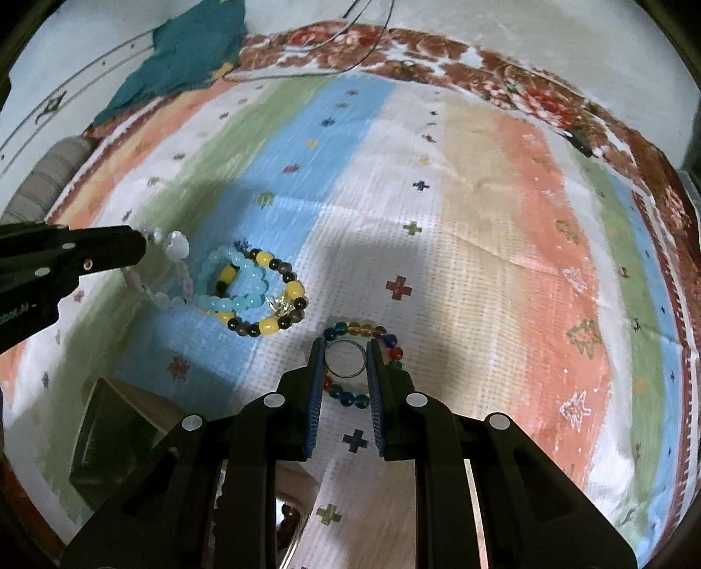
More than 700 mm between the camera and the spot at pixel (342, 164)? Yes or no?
no
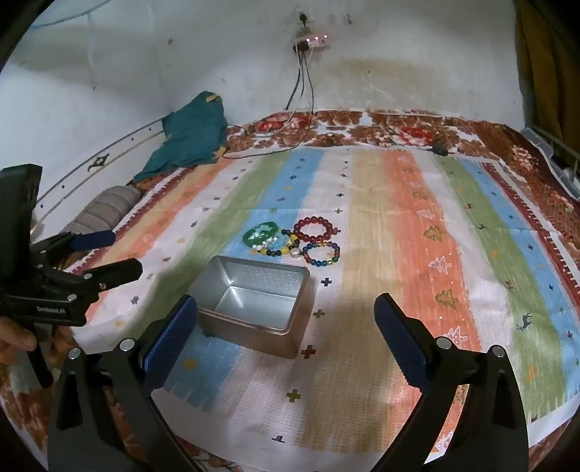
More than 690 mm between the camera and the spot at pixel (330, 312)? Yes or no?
no
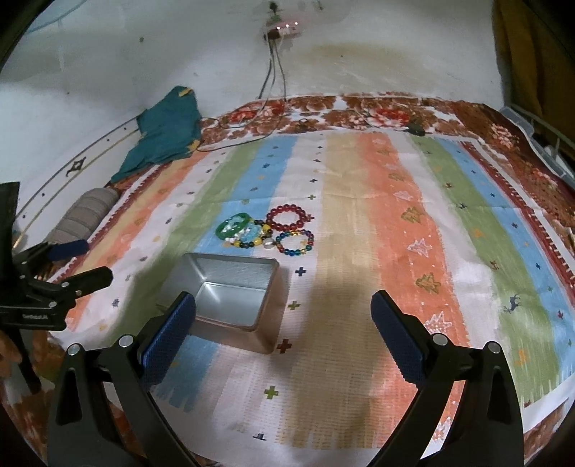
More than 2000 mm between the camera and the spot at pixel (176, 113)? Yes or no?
no
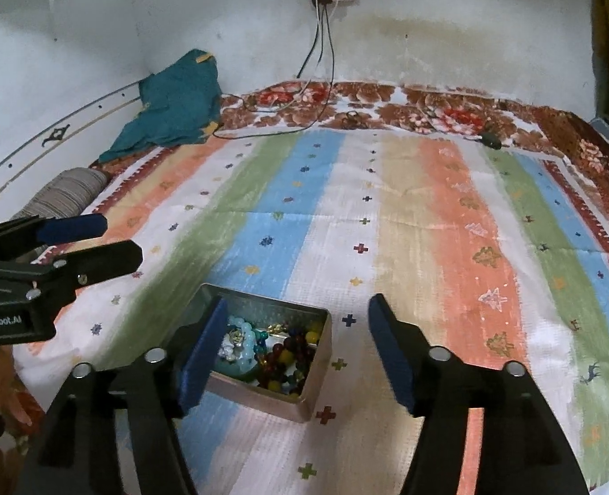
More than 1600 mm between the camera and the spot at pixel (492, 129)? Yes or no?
no
